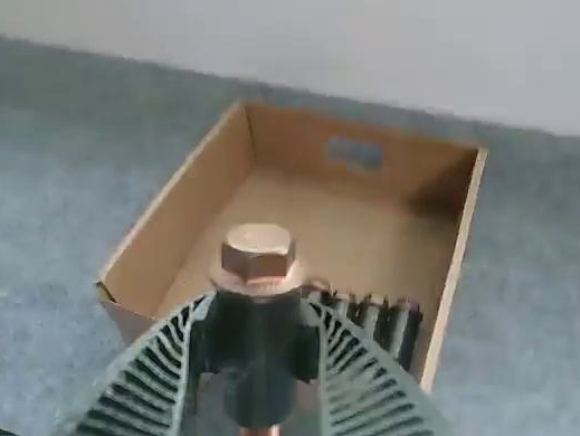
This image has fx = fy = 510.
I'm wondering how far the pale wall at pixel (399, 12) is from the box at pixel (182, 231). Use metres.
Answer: 0.247
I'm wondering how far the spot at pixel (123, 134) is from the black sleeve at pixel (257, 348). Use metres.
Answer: 0.419
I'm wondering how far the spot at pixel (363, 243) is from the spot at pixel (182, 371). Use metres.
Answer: 0.287
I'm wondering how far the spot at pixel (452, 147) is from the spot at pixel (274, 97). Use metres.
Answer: 0.214
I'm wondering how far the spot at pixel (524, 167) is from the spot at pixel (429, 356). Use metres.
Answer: 0.234
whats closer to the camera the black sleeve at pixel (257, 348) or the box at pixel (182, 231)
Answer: black sleeve
